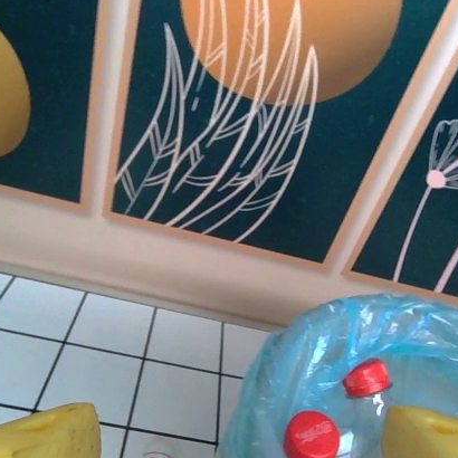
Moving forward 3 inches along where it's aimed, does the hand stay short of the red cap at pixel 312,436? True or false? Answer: True.
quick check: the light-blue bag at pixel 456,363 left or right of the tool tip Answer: right
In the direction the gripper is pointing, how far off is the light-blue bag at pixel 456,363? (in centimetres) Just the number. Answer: 16.7
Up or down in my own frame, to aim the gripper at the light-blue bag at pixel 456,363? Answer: down
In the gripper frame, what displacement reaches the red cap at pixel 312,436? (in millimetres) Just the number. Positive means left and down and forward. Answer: [-40, 118, 105]
